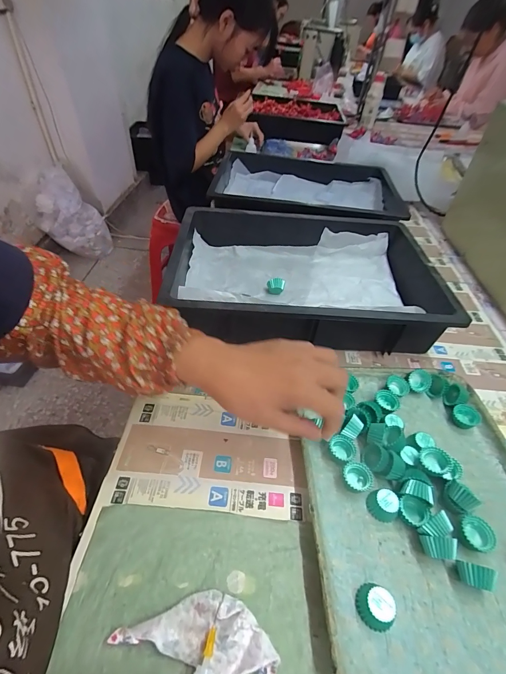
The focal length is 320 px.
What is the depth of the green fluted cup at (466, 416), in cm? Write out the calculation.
Endpoints: (451, 416), (481, 416)
Physical size ≈ 4.0 cm
Size in pixels = 481 - 451 = 30 px
Depth = focal length · physical size / size in pixels = 320 · 4.0 / 30 = 42.7 cm
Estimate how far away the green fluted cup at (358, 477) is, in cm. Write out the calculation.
Endpoints: (342, 477), (373, 477)
Physical size ≈ 3.5 cm
Size in pixels = 373 - 342 = 31 px
Depth = focal length · physical size / size in pixels = 320 · 3.5 / 31 = 36.1 cm
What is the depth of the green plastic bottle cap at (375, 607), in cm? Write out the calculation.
Endpoints: (376, 584), (376, 631)
Physical size ≈ 4.1 cm
Size in pixels = 631 - 584 = 47 px
Depth = focal length · physical size / size in pixels = 320 · 4.1 / 47 = 27.9 cm
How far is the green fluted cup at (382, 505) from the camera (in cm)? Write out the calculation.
Endpoints: (383, 488), (383, 522)
Physical size ≈ 3.6 cm
Size in pixels = 522 - 488 = 34 px
Depth = focal length · physical size / size in pixels = 320 · 3.6 / 34 = 33.9 cm
